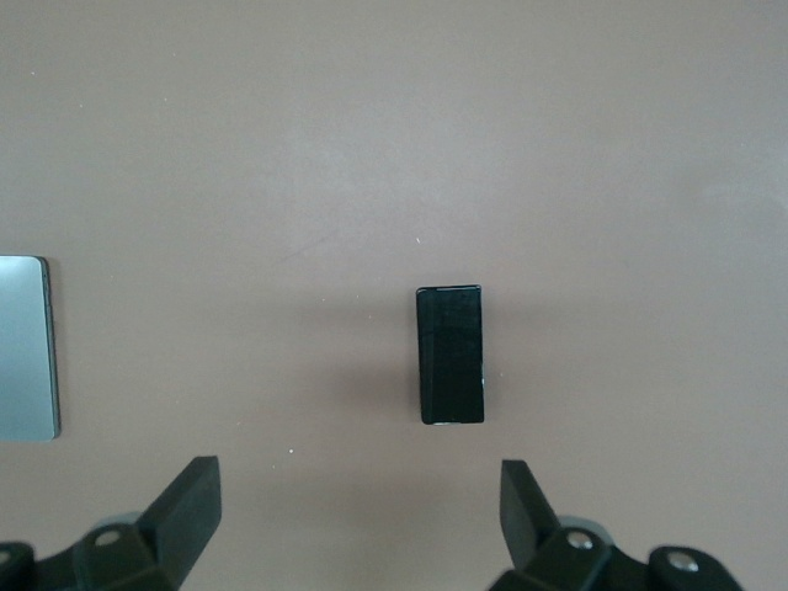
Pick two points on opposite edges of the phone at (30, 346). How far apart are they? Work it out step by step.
Actual span ≈ 21.4 cm
Edge pixels: (30, 256), (30, 440)
Span in pixels = 440 - 256 = 184 px
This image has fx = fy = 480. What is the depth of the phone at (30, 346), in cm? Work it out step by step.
Distance from the camera = focal length * actual span / span in pixels = 480 * 21.4 / 184 = 55.8 cm
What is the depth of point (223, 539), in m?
0.569
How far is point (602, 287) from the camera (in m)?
0.531
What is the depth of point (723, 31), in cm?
49.7
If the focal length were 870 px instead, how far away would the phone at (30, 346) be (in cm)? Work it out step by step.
Distance from the camera = focal length * actual span / span in pixels = 870 * 21.4 / 184 = 101.2 cm
